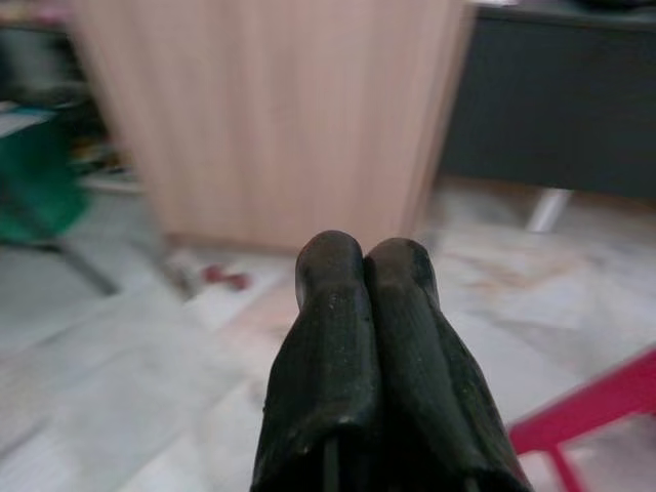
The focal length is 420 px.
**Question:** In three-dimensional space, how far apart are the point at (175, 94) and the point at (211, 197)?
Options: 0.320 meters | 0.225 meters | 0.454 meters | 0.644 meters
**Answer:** 0.225 meters

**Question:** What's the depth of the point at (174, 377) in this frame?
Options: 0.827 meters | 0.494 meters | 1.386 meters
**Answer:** 0.827 meters

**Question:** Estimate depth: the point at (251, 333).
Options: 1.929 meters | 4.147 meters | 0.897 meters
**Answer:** 0.897 meters

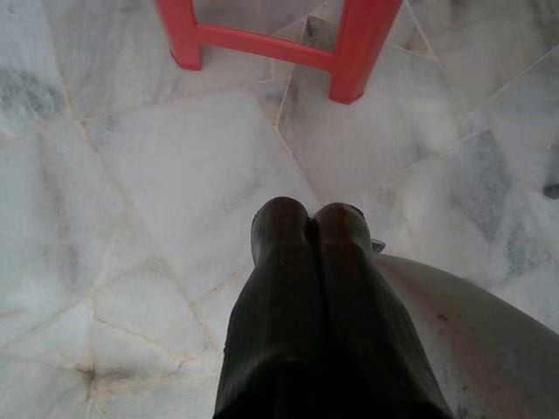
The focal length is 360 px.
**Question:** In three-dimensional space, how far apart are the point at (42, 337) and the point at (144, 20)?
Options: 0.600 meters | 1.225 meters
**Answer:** 0.600 meters

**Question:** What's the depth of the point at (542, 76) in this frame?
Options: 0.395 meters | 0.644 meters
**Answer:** 0.644 meters

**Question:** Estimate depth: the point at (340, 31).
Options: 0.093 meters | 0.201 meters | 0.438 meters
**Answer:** 0.438 meters

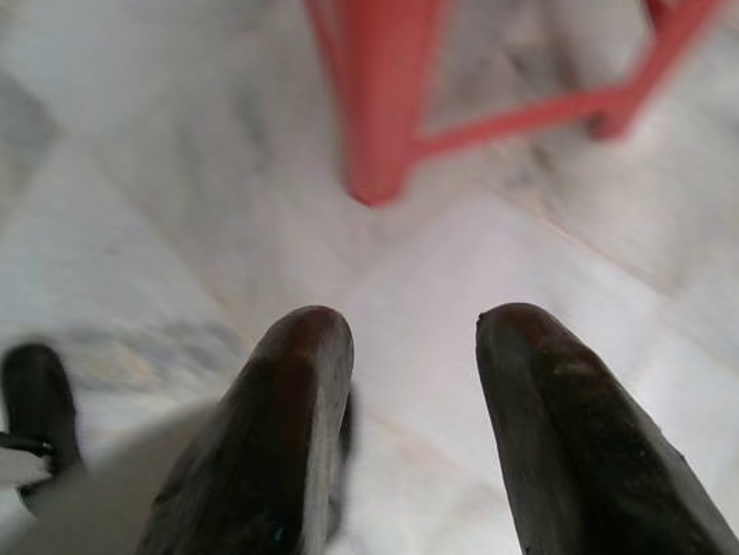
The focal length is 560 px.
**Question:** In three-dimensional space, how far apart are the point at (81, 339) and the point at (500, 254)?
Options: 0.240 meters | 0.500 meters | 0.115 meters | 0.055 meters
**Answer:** 0.500 meters

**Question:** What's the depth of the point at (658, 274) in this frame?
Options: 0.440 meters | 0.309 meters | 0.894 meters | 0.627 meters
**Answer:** 0.627 meters

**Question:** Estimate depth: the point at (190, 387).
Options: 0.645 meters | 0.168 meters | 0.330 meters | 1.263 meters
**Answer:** 0.645 meters

